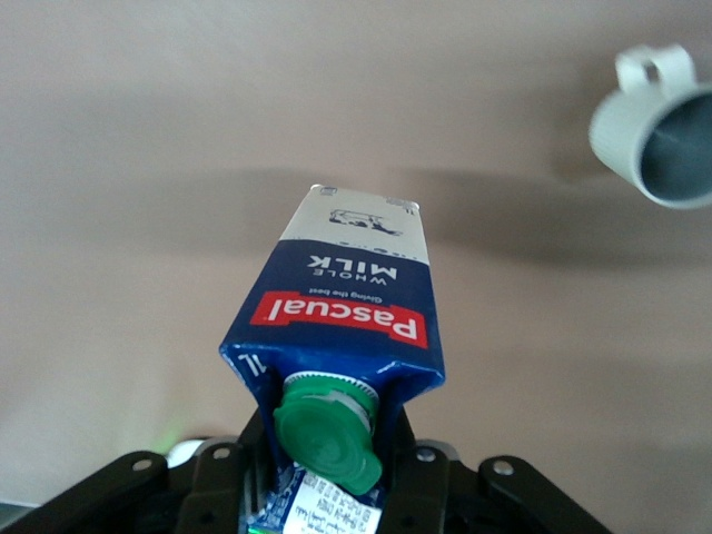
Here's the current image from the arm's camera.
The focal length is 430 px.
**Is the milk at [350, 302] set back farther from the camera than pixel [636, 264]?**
nope

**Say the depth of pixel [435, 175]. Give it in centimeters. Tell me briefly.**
Measured from the camera, pixel [435, 175] is 42.5 centimeters away.

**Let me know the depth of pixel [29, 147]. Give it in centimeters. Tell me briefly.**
In camera coordinates, pixel [29, 147] has a depth of 46.8 centimeters.

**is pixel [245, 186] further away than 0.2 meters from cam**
yep

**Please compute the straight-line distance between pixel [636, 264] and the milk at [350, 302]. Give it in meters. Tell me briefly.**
The Euclidean distance from pixel [636, 264] to the milk at [350, 302] measures 0.419 meters.

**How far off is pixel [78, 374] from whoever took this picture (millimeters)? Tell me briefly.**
Measured from the camera, pixel [78, 374] is 622 millimeters away.

